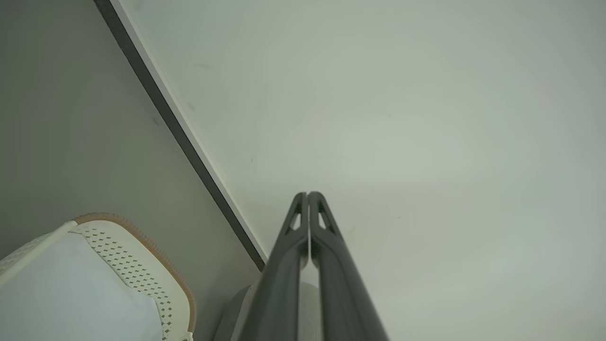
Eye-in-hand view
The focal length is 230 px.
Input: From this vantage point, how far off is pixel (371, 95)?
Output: 58.3 cm
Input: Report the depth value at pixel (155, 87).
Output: 61.4 cm
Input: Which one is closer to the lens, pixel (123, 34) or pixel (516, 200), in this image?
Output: pixel (123, 34)
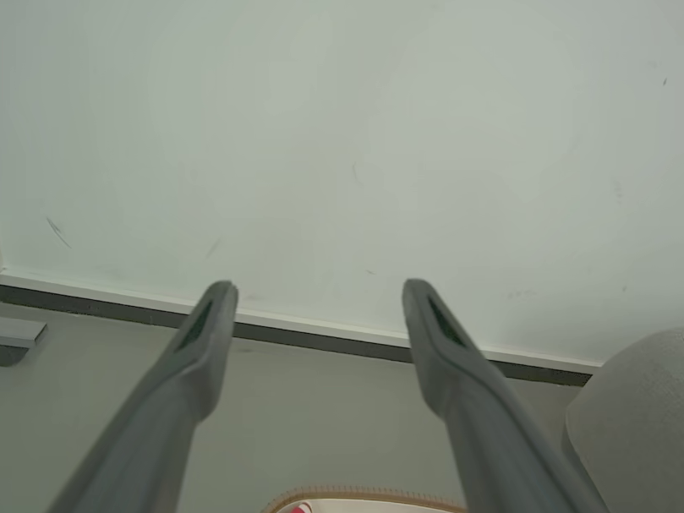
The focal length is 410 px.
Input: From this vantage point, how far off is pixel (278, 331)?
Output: 80.6 cm
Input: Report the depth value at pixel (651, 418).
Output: 53.1 cm
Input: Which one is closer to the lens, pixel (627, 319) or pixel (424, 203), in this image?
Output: pixel (424, 203)
